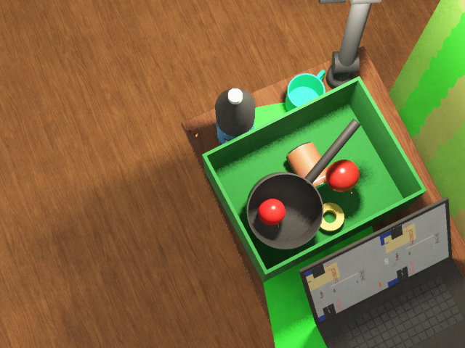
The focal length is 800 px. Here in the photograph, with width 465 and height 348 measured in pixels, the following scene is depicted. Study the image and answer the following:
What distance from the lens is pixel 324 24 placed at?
9.124 ft

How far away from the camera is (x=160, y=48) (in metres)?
2.764

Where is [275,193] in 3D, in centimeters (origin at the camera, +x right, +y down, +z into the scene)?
(9.8, 4.5, 185.9)

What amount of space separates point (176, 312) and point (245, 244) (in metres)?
0.810

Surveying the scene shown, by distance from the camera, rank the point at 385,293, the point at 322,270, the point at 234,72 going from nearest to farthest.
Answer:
the point at 322,270 < the point at 385,293 < the point at 234,72

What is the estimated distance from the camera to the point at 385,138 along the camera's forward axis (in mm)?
1831

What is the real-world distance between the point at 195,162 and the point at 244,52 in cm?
42.4

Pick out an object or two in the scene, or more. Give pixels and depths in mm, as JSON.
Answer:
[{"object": "mug", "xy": [304, 89], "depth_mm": 1987}, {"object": "laptop", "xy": [391, 287], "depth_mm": 1864}]

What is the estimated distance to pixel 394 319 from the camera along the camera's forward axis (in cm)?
184.7

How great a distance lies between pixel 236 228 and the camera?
185.2 cm

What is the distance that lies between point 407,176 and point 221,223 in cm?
92.7

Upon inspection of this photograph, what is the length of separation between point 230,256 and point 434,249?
35.59 inches

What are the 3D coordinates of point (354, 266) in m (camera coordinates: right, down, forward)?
(0.265, 0.202, 1.748)

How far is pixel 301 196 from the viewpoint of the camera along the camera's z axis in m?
1.861

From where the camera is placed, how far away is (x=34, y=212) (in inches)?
103.69

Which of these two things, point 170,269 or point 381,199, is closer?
point 381,199

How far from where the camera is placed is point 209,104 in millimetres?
2716

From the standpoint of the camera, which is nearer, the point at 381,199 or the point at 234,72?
the point at 381,199
